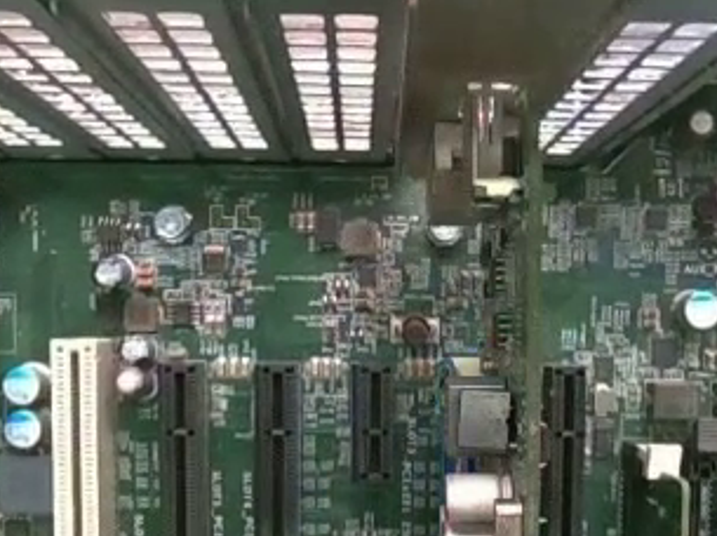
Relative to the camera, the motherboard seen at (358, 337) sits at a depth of 20.0 centimeters.
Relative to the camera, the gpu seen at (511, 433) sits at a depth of 12.6 centimeters.
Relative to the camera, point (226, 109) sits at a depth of 15.9 centimeters.
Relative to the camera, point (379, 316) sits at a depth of 20.1 centimeters.
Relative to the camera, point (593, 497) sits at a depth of 19.7 centimeters.
